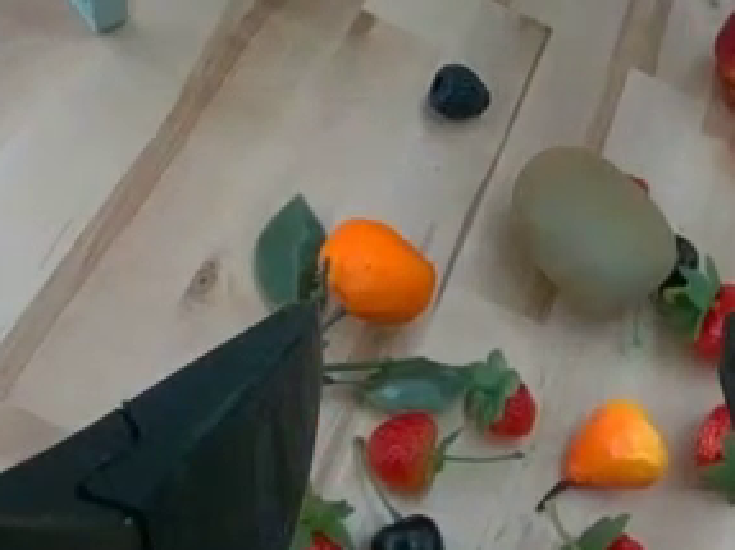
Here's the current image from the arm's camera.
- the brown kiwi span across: 7.3 cm
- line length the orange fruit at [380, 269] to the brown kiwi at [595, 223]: 8.8 cm
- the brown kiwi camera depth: 32.0 cm
